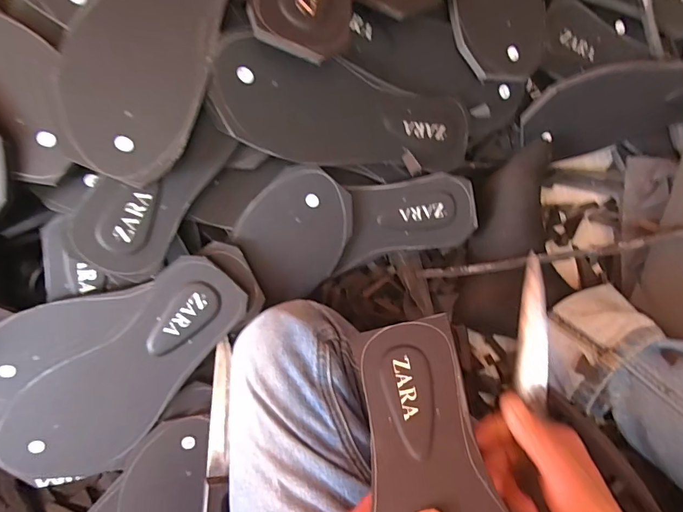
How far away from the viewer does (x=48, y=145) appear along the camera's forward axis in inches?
13.68

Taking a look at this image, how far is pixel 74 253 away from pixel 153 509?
0.24m

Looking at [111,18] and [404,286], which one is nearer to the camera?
[111,18]

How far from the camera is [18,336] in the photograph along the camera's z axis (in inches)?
15.25

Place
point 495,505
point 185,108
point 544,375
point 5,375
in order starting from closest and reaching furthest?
point 495,505
point 544,375
point 185,108
point 5,375

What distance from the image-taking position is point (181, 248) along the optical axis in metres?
0.42

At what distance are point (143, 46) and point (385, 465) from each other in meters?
0.37

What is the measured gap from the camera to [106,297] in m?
0.39

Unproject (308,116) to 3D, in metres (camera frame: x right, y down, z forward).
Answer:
(-0.029, -0.127, 0.385)

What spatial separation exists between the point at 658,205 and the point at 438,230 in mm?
235

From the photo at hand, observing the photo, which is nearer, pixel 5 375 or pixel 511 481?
pixel 511 481

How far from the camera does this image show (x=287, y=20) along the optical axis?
1.062ft

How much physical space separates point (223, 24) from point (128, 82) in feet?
0.29

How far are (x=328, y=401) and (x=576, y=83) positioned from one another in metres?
0.41

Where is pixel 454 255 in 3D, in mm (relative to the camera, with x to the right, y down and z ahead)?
(135, 0, 494)

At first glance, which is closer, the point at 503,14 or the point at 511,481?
the point at 511,481

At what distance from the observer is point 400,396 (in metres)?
0.32

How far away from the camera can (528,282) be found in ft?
1.03

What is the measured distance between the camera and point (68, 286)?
16.11 inches

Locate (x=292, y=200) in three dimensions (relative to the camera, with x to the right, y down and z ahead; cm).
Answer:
(-4.6, -5.3, 40.7)

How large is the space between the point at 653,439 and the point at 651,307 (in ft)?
0.44

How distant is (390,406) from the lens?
1.035 feet

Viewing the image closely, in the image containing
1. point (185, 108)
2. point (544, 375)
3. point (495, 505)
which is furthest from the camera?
point (185, 108)
